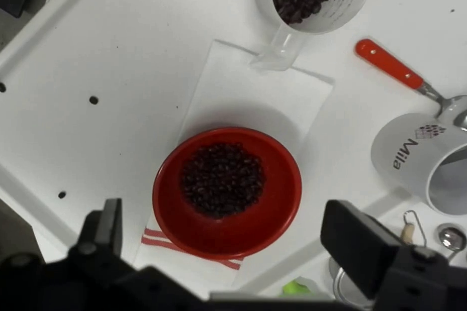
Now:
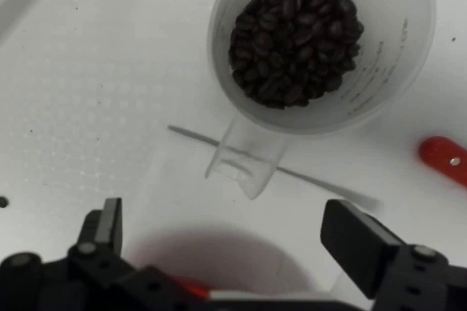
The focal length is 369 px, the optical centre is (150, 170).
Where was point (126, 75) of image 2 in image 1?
[188, 5]
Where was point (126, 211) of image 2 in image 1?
[184, 98]
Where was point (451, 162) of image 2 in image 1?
[371, 52]
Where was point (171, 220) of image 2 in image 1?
[214, 102]
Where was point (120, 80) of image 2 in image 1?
[184, 9]
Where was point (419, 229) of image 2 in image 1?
[353, 94]
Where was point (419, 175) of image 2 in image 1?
[355, 62]
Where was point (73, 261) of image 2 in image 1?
on the gripper
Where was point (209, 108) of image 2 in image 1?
[240, 26]
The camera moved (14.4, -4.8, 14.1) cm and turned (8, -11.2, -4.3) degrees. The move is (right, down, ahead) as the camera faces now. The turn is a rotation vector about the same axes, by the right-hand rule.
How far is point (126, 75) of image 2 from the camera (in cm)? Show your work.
Match in image 1: (188, 5)
Lens distortion: small
Corrected for the turn = (188, 5) rotated by (-8, 11.2, 4.3) degrees = (270, 64)
Parallax in x = 270 - 126 = 144 px
Pixels from centre = 270 - 150 = 120 px
Depth = (focal length × move right - pixels from centre × move ahead) / parallax = (369 × 14.4 - 120 × 14.1) / 144 = (5313.6 - 1692) / 144 = 3621.6 / 144 = 25.1 cm
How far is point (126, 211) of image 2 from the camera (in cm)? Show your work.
Match in image 1: (184, 98)
Lens distortion: small
Corrected for the turn = (184, 98) rotated by (-8, 11.2, 4.3) degrees = (261, 154)
Parallax in x = 261 - 126 = 135 px
Pixels from centre = 261 - 150 = 111 px
Depth = (focal length × move right - pixels from centre × move ahead) / parallax = (369 × 14.4 - 111 × 14.1) / 135 = (5313.6 - 1565.1) / 135 = 3748.5 / 135 = 27.8 cm
